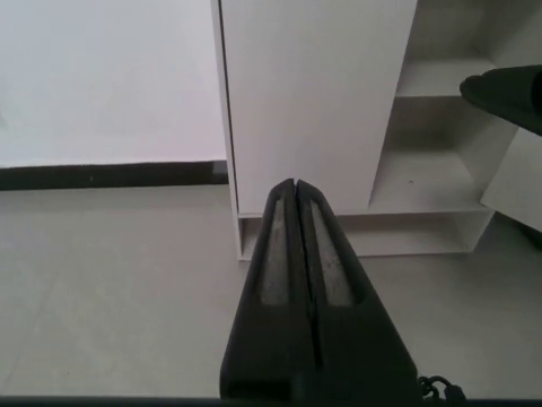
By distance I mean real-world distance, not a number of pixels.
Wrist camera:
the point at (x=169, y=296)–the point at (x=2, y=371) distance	25.7 centimetres
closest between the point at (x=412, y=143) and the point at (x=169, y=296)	the point at (x=169, y=296)
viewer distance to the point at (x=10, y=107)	69.4 centimetres
